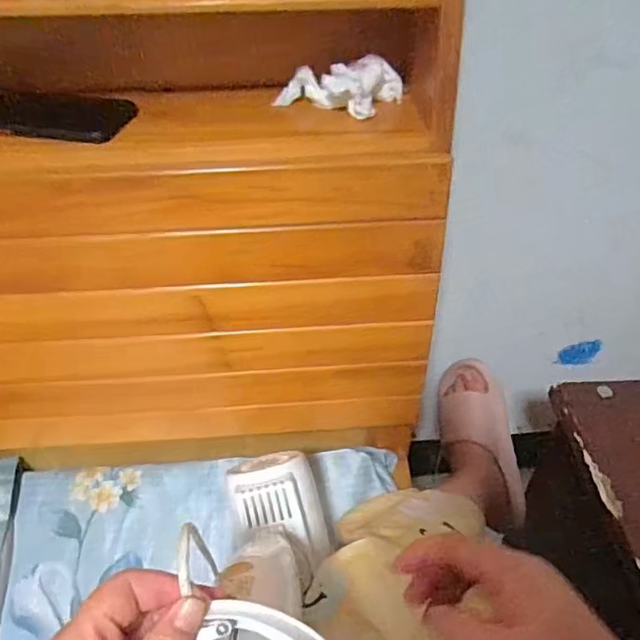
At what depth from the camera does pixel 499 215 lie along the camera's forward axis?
3.143 ft

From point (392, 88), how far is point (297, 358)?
0.298m

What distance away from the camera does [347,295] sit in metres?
0.580

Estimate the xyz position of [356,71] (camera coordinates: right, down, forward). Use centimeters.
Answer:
(3.5, -23.9, 54.3)

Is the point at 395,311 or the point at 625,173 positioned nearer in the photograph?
the point at 395,311

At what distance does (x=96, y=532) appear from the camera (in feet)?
2.227

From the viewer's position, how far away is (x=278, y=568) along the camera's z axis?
42.6cm

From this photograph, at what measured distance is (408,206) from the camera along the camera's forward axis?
52.6cm

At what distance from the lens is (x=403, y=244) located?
0.544 metres

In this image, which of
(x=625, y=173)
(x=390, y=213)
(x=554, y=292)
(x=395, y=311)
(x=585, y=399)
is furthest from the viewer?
(x=554, y=292)

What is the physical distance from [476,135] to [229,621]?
83.2 cm

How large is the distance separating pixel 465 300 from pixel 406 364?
0.445m

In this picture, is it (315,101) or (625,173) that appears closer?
(315,101)

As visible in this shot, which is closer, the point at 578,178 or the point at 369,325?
the point at 369,325

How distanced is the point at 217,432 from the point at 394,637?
0.368 meters

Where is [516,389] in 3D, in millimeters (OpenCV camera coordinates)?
(361, 128, 1040)

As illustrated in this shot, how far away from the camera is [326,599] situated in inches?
17.42

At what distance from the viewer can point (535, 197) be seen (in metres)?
0.910

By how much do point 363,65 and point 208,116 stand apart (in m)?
0.158

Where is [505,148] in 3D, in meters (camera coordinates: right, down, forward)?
(0.297, -0.275, 0.907)

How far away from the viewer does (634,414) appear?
2.175 ft

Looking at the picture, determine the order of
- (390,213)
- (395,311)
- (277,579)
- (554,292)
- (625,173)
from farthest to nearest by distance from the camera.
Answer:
(554,292), (625,173), (395,311), (390,213), (277,579)

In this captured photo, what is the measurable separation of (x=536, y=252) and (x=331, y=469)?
51.0 centimetres
